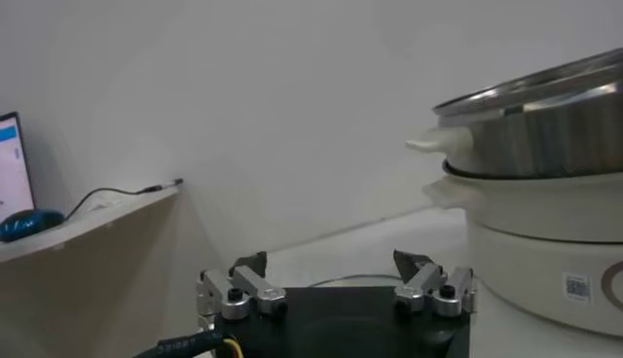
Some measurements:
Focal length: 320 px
> How far into the scene is point (239, 168), counting from the camera?
Estimated at 70.7 centimeters.
> Point (35, 63) or the steamer at (545, 146): which one is nearer the camera?
Looks like the steamer at (545, 146).
> Given 90 centimeters, is point (78, 75) nearer the camera than that?
yes
> Estimate how far from the lens point (492, 198) is.
Close to 30.1 centimeters.
